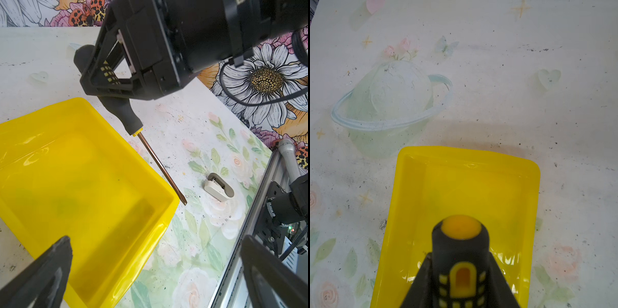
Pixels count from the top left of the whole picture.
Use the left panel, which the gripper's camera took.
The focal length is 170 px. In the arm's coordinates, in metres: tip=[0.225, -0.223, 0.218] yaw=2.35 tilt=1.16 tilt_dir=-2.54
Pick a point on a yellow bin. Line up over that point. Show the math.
Yellow bin: at (66, 186)
Going straight down, the gripper lands at: (102, 276)
Gap right in the picture: about -0.079 m
Gap up in the picture: about 0.113 m
Picture right, in the arm's axes = (cos(yaw), sin(yaw)) = (cos(2.35), sin(2.35)) = (-0.703, 0.711)
Picture up, in the arm's axes = (-sin(yaw), cos(yaw)) = (-0.711, -0.703)
Move = gap right * picture right + gap up * picture up = -0.079 * (-0.703, 0.711) + 0.113 * (-0.711, -0.703) = (-0.025, -0.136) m
New position = tip + move = (0.225, -0.223) + (-0.025, -0.136) = (0.200, -0.359) m
Distance to move = sqrt((-0.025)^2 + (-0.136)^2) = 0.138 m
Lined up already (within 0.02 m)? 0.138 >= 0.02, so no
